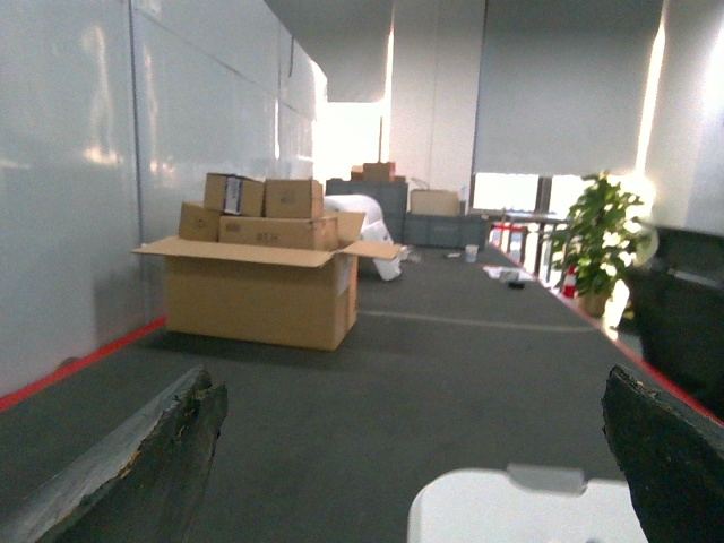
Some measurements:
Question: Depth reading at the point at (611, 338)? Tell me briefly.
Answer: That's 132.4 cm.

Question: Depth reading at the point at (707, 519)? Tell me briefly.
Answer: That's 7.3 cm.

Question: Depth reading at the point at (209, 439)? Tell me briefly.
Answer: That's 9.3 cm.

Question: Depth reading at the point at (585, 325)? Tell me briefly.
Answer: That's 145.6 cm.

Question: Depth reading at the point at (5, 411)? Tell me briefly.
Answer: That's 78.4 cm.

Question: Depth reading at the point at (282, 439)? Tell me briefly.
Answer: That's 74.0 cm.

Question: How far does the point at (139, 175) lie from the point of view of this shot? Tell me briefly.
Answer: Looks like 120.7 cm.

